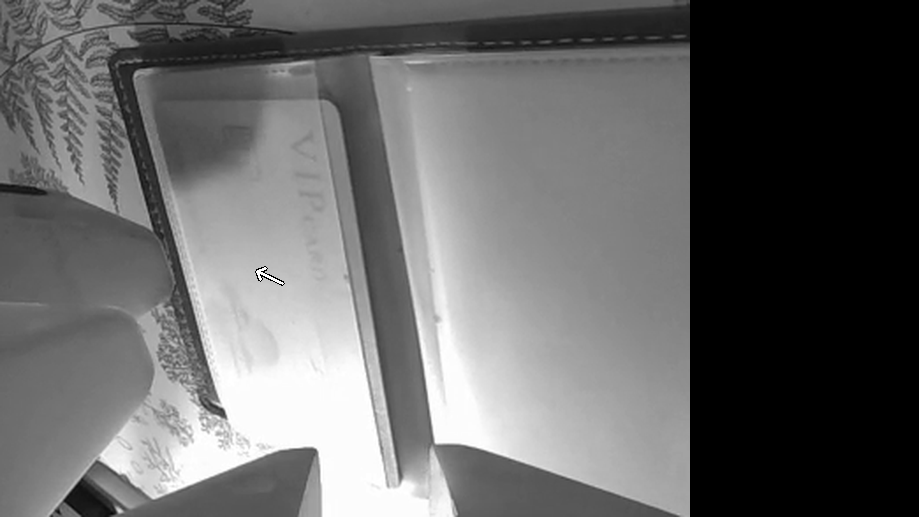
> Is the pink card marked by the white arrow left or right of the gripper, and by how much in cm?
left 2.4 cm
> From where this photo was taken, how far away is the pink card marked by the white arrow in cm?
14.8 cm
